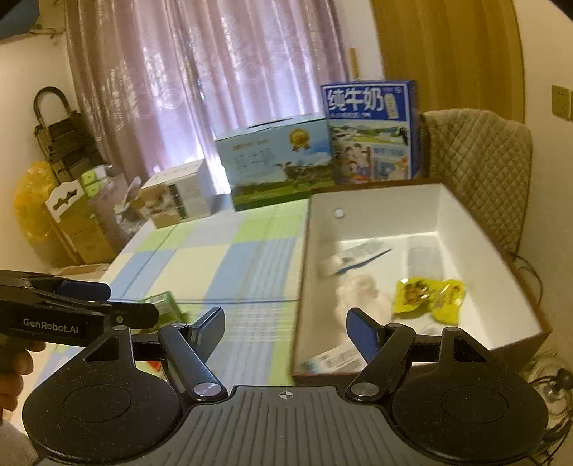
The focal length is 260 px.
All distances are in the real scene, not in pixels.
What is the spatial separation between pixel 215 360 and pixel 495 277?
1.277 ft

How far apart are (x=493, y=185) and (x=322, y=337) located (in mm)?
715

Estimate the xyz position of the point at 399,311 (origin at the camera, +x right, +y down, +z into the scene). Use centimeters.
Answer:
(15.3, 8.5, 33.2)

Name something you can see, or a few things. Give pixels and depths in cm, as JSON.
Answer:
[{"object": "white cloth", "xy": [358, 294], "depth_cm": 33.1}, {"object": "green carton", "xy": [163, 305], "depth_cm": 38.7}, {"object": "yellow snack packet", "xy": [434, 298], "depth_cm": 33.2}, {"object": "white tube", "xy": [355, 256], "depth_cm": 44.5}]

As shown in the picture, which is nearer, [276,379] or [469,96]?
[276,379]

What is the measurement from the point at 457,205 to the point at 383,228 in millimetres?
155

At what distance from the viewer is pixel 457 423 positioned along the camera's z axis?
39mm

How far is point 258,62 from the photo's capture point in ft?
4.083

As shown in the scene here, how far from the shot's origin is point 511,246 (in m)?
0.698

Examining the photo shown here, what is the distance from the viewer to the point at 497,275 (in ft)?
0.821

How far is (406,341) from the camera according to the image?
0.079m

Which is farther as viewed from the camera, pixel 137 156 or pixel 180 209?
pixel 137 156

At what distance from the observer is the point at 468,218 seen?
324mm

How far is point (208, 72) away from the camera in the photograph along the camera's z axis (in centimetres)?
126.5

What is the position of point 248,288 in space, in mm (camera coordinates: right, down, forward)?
(-64, 71, 458)

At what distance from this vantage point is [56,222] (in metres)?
1.091

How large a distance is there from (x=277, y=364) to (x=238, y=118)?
57.86 inches

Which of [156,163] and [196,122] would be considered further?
[156,163]
